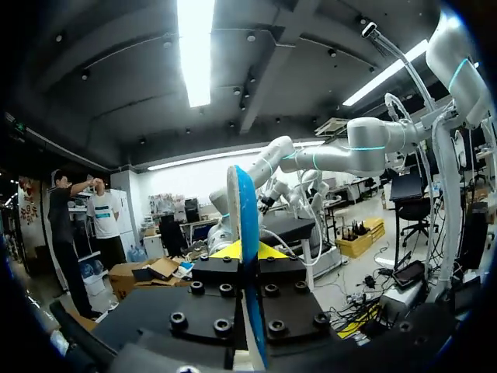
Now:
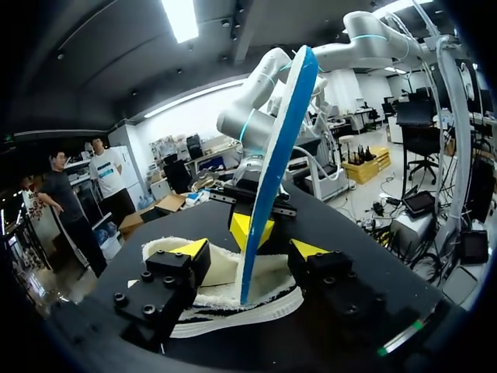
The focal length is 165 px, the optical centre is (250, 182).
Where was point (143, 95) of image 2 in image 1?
[150, 146]
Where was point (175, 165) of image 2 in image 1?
[171, 224]
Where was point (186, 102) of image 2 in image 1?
[191, 163]
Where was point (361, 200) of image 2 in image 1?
[353, 275]
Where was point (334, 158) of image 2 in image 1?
[328, 234]
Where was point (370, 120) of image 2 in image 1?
[366, 187]
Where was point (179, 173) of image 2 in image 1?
[174, 232]
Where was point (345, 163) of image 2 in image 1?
[339, 239]
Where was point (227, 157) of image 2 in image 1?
hidden
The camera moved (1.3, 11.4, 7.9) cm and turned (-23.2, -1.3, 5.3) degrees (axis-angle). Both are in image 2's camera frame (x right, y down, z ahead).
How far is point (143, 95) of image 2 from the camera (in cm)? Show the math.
Match in image 1: (150, 146)
Lens distortion: too large to triangulate
Depth ≈ 343.7 cm
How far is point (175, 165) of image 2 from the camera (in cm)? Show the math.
Match in image 1: (171, 224)
Lens distortion: too large to triangulate
Depth ≈ 327.4 cm
